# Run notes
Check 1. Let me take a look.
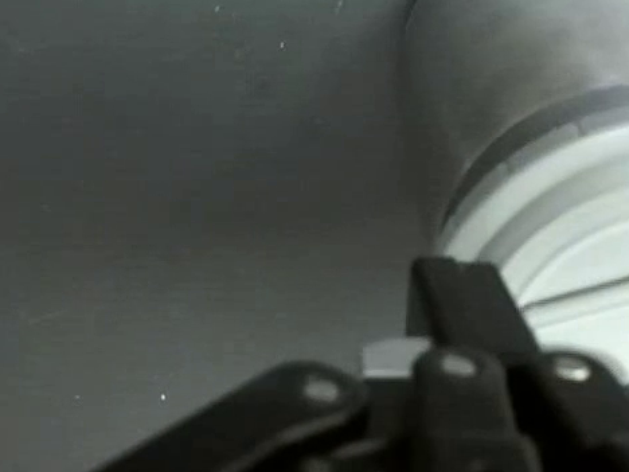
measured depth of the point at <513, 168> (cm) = 18
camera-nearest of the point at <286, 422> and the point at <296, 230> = point at <286, 422>
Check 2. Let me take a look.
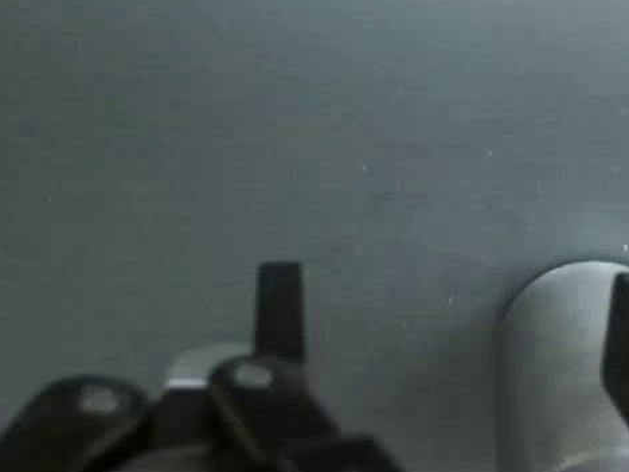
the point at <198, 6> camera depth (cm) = 52
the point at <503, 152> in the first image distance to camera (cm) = 20
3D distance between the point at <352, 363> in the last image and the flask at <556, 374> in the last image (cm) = 18
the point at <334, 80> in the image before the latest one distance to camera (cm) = 41
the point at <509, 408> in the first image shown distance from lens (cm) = 12
